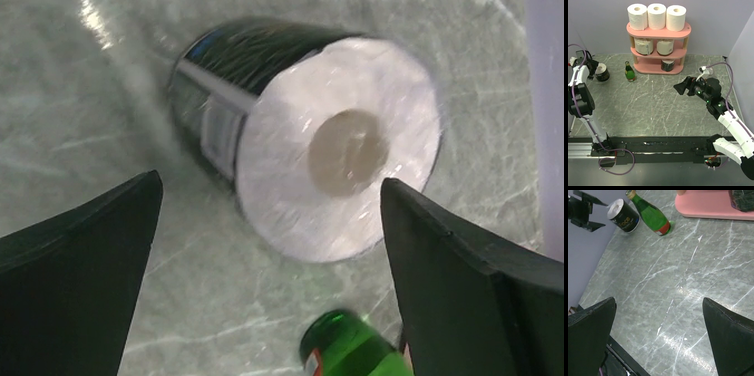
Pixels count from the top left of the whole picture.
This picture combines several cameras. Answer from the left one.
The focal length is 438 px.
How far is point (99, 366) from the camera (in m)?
0.103
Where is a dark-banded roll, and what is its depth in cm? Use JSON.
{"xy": [338, 147], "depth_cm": 17.6}
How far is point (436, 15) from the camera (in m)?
0.316
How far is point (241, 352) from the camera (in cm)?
31.8
